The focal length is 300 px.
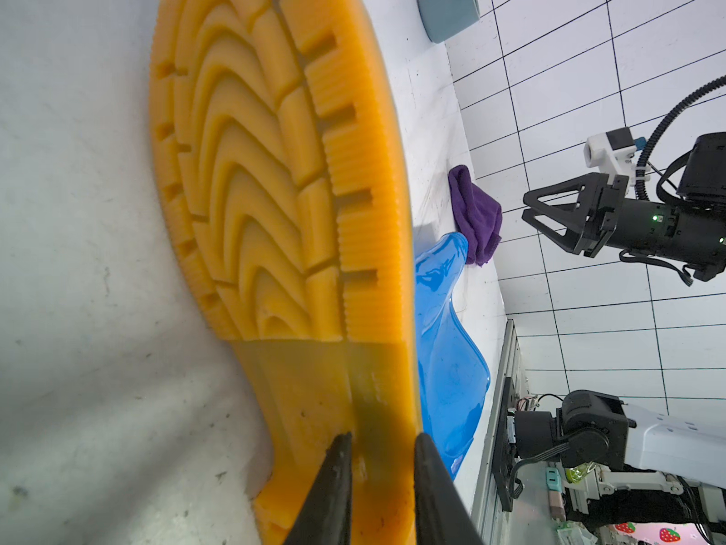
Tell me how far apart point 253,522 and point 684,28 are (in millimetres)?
796

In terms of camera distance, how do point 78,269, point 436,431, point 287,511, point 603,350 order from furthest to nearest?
point 603,350
point 436,431
point 287,511
point 78,269

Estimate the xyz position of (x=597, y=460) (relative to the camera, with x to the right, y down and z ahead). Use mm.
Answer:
(292, 219, 372)

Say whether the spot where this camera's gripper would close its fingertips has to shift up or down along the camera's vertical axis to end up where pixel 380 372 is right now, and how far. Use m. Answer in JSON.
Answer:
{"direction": "up", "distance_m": 0.027}

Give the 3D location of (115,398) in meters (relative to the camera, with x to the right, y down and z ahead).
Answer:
(-0.068, 0.032, 0.085)

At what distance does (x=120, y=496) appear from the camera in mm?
83

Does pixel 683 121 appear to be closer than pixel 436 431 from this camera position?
No

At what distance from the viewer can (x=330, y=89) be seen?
0.062m

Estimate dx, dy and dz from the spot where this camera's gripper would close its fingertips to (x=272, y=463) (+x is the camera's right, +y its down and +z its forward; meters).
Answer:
(-0.038, 0.021, 0.027)

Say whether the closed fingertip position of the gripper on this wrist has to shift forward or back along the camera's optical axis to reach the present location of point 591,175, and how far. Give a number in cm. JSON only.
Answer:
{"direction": "forward", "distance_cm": 25.4}

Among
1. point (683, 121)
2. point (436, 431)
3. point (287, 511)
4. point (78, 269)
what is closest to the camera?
point (78, 269)

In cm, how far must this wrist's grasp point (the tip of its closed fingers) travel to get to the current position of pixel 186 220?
8.8

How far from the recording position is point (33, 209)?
0.251 ft

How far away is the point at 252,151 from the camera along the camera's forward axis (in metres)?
0.077

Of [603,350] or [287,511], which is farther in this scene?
[603,350]

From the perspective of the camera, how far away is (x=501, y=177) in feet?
2.137

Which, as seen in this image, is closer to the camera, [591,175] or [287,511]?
[287,511]

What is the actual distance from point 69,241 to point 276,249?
0.177ft

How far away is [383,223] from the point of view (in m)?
0.066

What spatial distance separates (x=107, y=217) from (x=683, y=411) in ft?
2.998

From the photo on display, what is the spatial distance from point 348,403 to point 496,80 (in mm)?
716

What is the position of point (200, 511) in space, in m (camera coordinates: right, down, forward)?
(-0.052, 0.071, 0.098)

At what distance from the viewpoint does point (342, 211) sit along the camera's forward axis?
68mm

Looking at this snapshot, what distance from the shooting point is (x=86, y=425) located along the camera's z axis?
79 millimetres

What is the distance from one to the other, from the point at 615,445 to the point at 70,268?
51.8 cm

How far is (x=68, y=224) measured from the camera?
8.2 centimetres

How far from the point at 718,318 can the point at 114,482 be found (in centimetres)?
83.7
